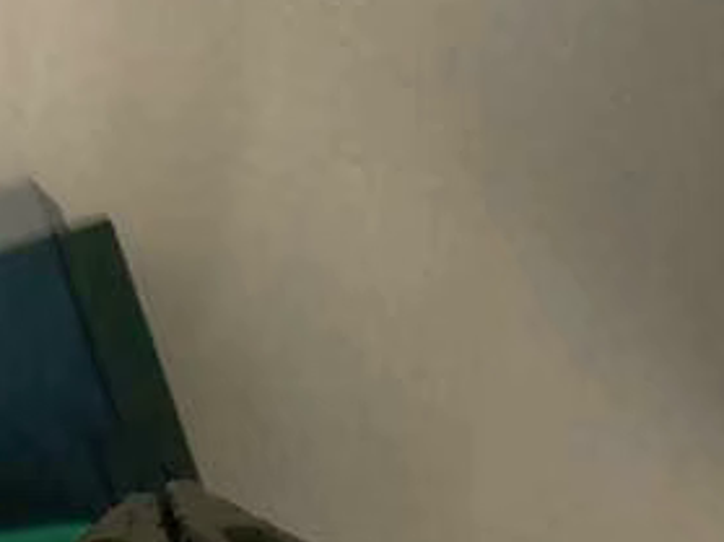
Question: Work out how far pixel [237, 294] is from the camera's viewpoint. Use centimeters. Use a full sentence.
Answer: The photo places pixel [237, 294] at a depth of 28.3 centimeters.

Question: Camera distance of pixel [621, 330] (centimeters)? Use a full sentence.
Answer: The estimated depth of pixel [621, 330] from the camera is 30.4 centimeters.

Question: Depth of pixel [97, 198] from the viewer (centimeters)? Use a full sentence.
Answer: The distance between the camera and pixel [97, 198] comes out to 27.5 centimeters.

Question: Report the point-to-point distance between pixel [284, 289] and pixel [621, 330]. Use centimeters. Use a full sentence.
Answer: The vector from pixel [284, 289] to pixel [621, 330] has a length of 8.5 centimeters.

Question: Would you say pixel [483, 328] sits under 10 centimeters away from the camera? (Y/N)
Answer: N

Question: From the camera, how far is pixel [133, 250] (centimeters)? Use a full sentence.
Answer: The distance between the lens and pixel [133, 250] is 27.7 centimeters.

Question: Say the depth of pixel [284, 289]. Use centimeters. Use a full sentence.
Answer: The depth of pixel [284, 289] is 28.5 centimeters.

